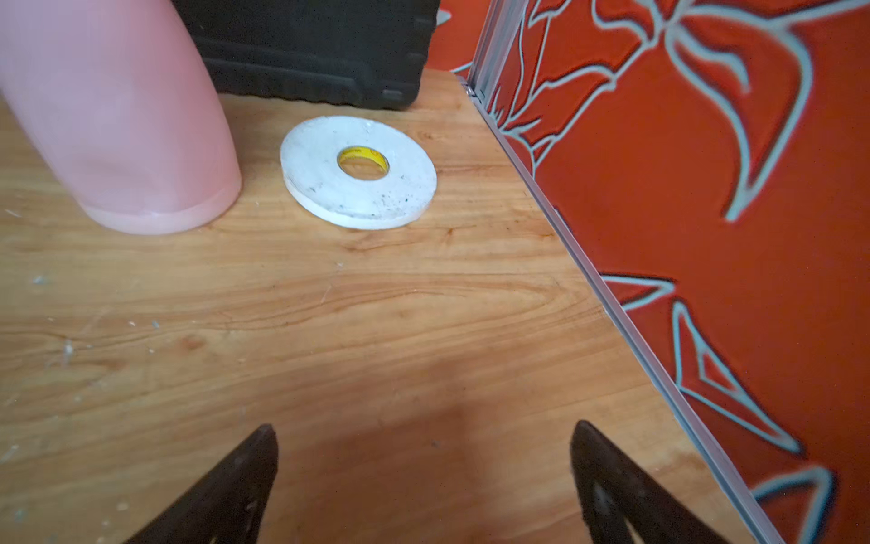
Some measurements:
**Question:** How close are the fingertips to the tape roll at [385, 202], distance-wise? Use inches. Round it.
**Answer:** 7 inches.

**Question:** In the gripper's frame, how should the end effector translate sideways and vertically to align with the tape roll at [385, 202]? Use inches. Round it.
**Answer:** Left by 1 inch; up by 1 inch.

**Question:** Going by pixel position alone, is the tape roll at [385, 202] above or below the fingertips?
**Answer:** In the shot, the tape roll at [385, 202] is above the fingertips.

